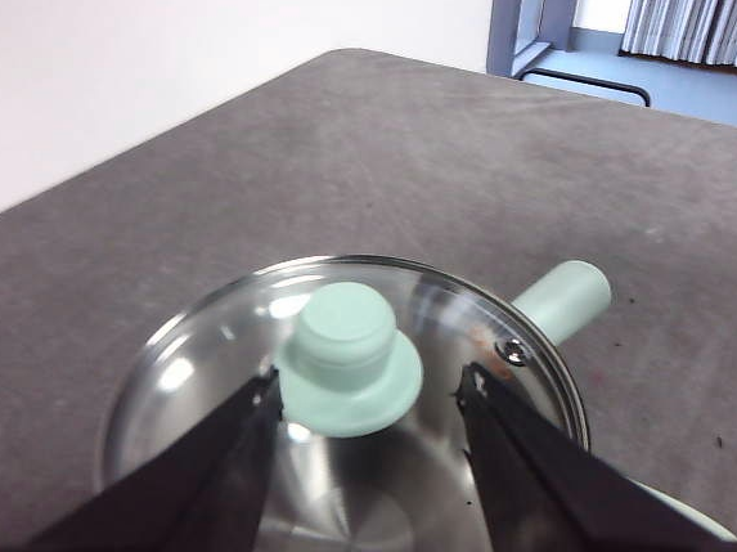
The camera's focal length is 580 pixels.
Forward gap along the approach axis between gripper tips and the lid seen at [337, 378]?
around 3.5 cm

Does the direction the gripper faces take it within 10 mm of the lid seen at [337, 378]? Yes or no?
no

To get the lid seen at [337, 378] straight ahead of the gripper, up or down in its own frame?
down

